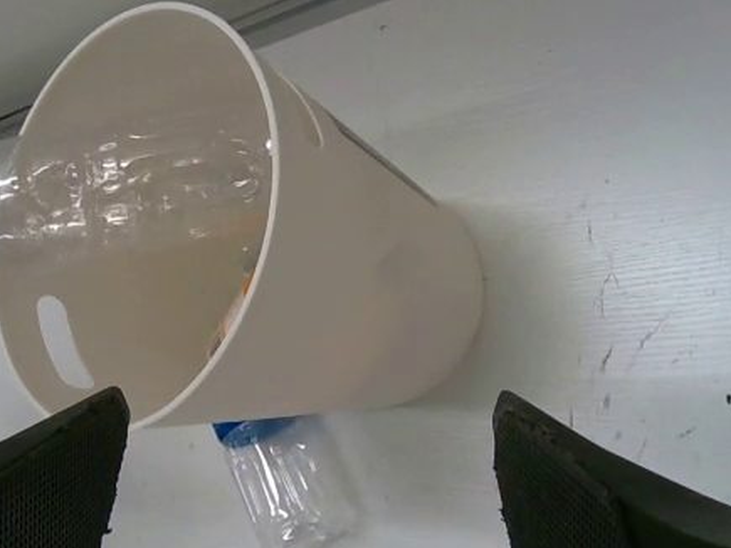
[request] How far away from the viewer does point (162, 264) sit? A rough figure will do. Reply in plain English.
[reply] I'd say 398 millimeters.
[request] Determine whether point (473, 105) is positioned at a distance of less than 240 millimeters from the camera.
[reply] No
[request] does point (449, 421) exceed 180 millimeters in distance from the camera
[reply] Yes
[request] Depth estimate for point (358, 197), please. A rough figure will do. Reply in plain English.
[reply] I'd say 294 millimeters.
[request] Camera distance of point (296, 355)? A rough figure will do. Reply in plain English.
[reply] Somewhere near 276 millimeters.
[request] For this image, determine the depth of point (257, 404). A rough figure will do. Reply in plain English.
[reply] Its depth is about 285 millimeters.
